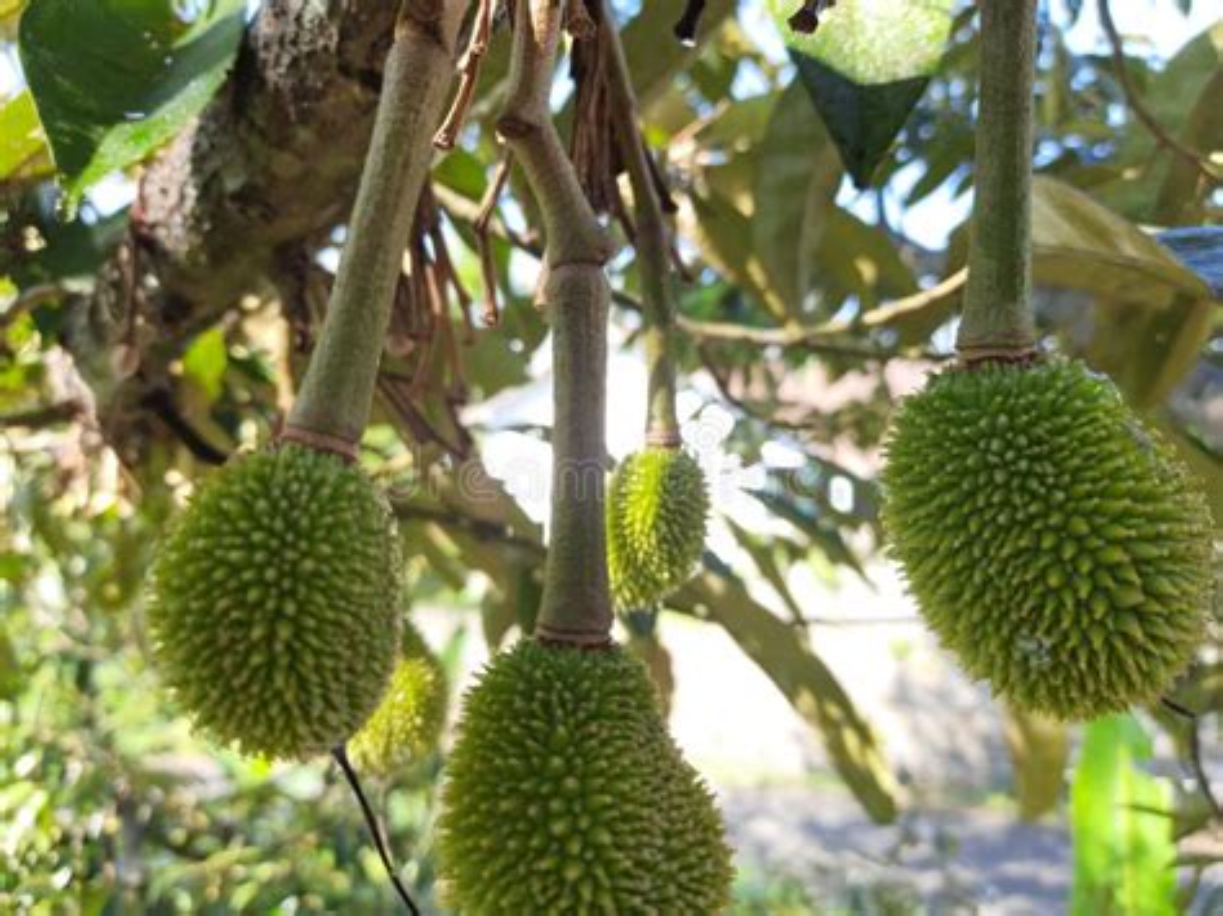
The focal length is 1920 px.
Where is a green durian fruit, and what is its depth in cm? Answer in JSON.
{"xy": [1048, 535], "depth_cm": 42.4}
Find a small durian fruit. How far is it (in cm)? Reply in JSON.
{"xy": [279, 602], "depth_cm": 42.3}
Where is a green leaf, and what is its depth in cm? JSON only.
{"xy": [798, 685], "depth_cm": 80.7}
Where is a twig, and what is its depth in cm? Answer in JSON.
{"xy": [488, 241], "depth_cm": 53.4}
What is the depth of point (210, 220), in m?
0.609
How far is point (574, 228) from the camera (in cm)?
45.7
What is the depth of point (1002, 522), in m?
0.427
